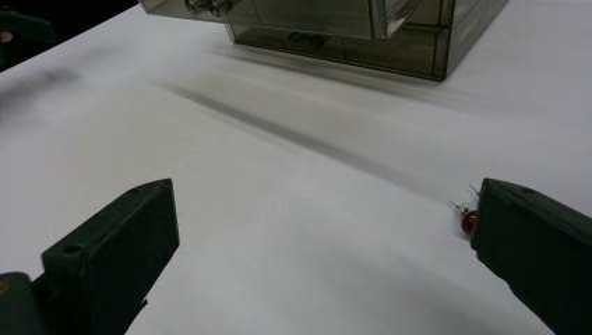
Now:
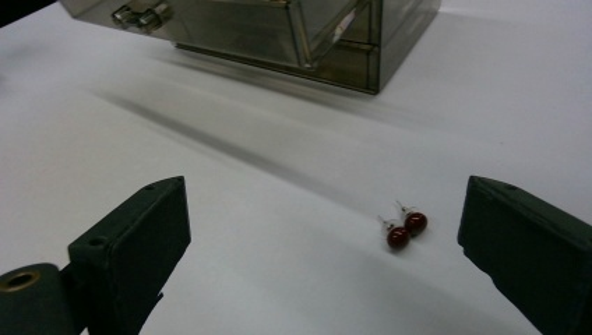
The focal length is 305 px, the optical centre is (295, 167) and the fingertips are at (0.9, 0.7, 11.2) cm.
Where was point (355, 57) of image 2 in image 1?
[421, 42]
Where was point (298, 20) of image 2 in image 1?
out of view
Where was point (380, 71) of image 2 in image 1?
[448, 56]
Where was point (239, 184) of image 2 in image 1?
[297, 167]
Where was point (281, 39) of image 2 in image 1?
[355, 10]
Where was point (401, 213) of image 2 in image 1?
[474, 198]
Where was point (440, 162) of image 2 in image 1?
[517, 148]
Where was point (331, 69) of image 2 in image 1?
[393, 57]
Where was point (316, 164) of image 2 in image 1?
[378, 148]
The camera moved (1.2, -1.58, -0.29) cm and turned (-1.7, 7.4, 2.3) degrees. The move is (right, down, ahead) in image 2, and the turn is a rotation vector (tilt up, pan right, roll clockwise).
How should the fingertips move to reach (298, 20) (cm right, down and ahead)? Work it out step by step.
Same point in image 1: out of view, so can't triangulate
Depth ≈ 11.8 cm
Right of the camera = (x - centre x) × depth / focal length = (298 - 295) × 11.8 / 305 = 0.1 cm
Down from the camera = (y - centre y) × depth / focal length = (20 - 167) × 11.8 / 305 = -5.7 cm
From the fingertips = (right, down, depth) - fingertips = (0.1, -5.7, 11.8) - (0.9, 0.7, 11.2) = (-0.8, -6.4, 0.6) cm
Is that point where the fingertips would close? no
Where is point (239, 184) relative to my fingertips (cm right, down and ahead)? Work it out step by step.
Same point in image 1: (297, 167)
Lens distortion: small
Corrected for the turn = (297, 167) rotated by (1.7, -7.4, -2.3) degrees = (257, 159)
Parallax in y = 159 - 184 = -25 px
Pixels from centre = 159 - 167 = -8 px
Depth = (focal length × move down - pixels from centre × move ahead) / parallax = (305 × (-1.58) - (-8) × (-0.29)) / (-25) = (-481.9 - 2.32) / (-25) = -484.22 / (-25) = 19.4 cm
Right of the camera = (x - centre x) × depth / focal length = (239 - 295) × 19.4 / 305 = -3.6 cm
Down from the camera = (y - centre y) × depth / focal length = (184 - 167) × 19.4 / 305 = 1.1 cm
From the fingertips = (right, down, depth) - fingertips = (-3.6, 1.1, 19.4) - (0.9, 0.7, 11.2) = (-4.5, 0.4, 8.2) cm
Is that point where the fingertips would close? no
